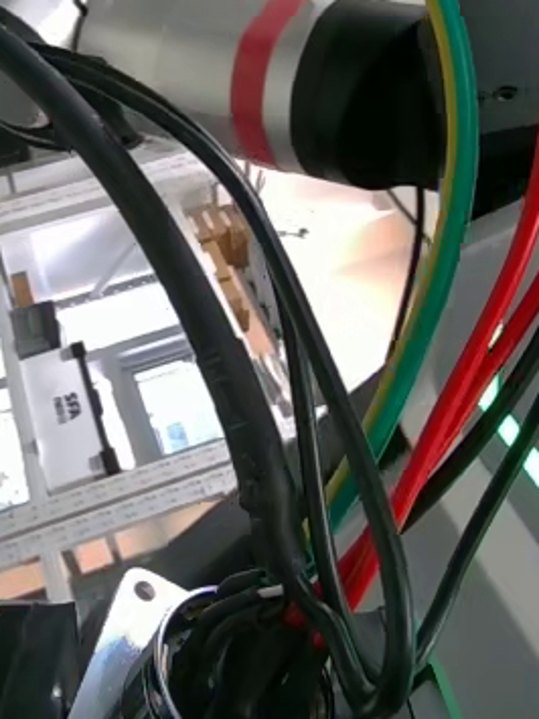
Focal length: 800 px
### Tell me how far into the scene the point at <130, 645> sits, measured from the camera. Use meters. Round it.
0.10 m

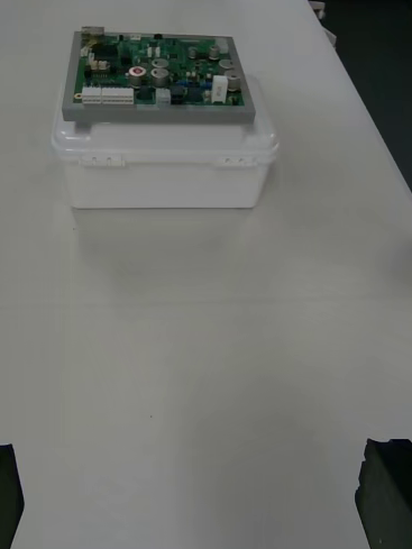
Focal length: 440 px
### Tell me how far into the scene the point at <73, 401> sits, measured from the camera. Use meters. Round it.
0.41 m

